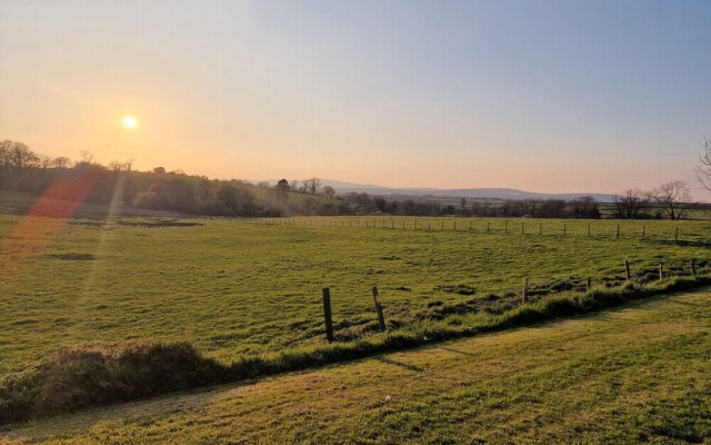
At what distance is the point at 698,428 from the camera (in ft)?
23.6

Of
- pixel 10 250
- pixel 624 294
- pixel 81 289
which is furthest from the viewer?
pixel 10 250

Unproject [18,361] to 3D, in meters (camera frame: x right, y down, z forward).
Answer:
(-11.45, 4.70, 15.33)

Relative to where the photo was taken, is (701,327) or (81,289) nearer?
(701,327)

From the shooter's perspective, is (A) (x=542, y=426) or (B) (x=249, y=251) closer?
(A) (x=542, y=426)

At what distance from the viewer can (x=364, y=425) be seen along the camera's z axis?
24.7 feet

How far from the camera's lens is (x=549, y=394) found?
8.70 meters

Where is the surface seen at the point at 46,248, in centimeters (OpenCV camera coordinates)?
(-3241, 274, 4728)

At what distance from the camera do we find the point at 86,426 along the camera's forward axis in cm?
811

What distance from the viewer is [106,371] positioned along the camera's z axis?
1004 centimetres

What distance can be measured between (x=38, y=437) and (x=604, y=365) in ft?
37.5

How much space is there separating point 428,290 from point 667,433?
67.0 ft

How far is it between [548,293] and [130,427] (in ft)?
74.8

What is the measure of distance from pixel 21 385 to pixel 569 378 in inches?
456

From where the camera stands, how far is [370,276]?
33.5 metres

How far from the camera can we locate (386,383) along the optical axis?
9.71 m

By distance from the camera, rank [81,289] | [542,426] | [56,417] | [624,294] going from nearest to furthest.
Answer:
[542,426]
[56,417]
[624,294]
[81,289]

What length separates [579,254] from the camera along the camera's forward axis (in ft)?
133

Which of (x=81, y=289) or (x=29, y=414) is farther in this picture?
(x=81, y=289)

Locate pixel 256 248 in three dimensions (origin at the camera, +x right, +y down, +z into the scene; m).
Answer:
(-11.66, 3.06, 52.94)

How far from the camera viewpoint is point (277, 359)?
1215cm

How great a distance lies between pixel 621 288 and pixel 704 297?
10.3 ft

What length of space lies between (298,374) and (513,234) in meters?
49.6
